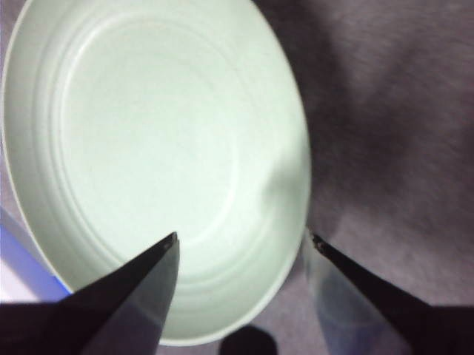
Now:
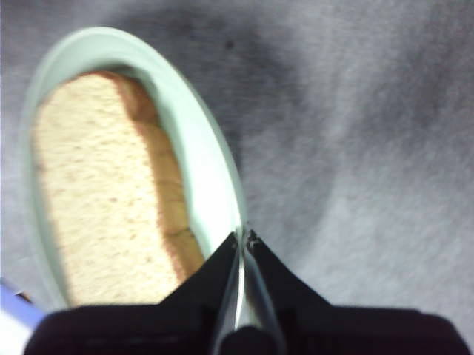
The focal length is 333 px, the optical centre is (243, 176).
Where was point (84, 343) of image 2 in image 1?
on the gripper
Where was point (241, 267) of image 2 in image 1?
moved
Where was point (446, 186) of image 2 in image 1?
out of view
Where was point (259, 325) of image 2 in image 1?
on the gripper
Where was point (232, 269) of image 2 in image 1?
on the gripper
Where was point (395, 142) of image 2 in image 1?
out of view
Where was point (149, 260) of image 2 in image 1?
out of view
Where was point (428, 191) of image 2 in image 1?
out of view
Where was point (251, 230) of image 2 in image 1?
on the gripper
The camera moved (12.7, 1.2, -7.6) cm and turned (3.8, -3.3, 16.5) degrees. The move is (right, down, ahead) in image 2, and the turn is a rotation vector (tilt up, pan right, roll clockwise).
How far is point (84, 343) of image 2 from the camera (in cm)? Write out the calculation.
Same point in image 1: it moves with the camera, so can't triangulate
Estimated depth ≈ 5.3 cm
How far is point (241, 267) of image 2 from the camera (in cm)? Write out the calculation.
Same point in image 1: it moved, so can't triangulate
Estimated depth ≈ 11.4 cm
